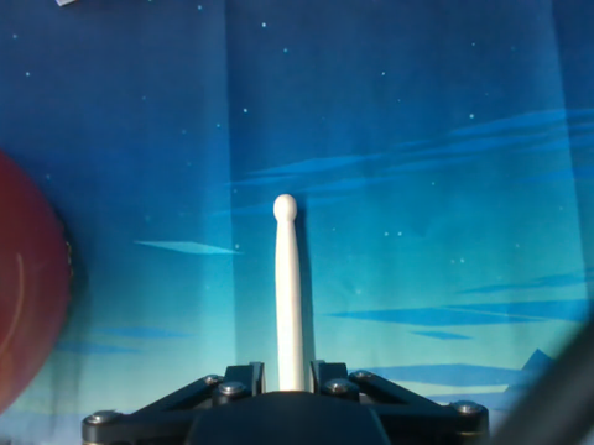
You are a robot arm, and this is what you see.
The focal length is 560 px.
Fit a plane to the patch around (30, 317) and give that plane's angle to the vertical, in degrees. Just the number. 4
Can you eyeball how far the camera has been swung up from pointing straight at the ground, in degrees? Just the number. 6
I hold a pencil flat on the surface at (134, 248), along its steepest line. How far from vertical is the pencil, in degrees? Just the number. 90
